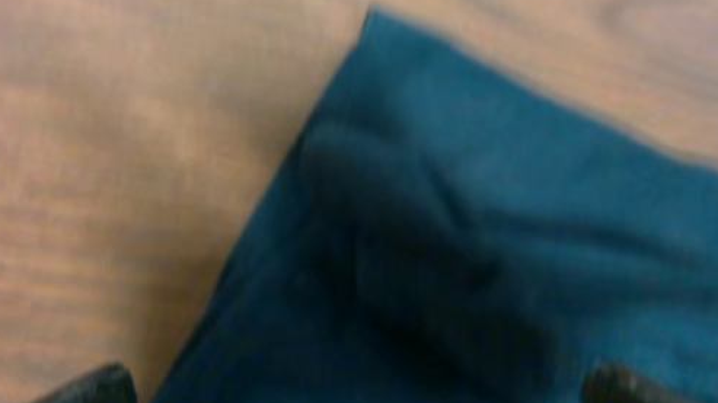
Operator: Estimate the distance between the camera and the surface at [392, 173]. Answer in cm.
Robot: 21
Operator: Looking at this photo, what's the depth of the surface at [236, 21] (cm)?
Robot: 23
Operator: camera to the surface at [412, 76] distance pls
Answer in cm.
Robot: 24
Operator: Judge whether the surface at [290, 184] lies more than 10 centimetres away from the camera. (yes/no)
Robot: yes
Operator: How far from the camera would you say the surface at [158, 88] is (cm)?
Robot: 21
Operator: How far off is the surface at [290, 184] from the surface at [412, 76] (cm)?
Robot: 9
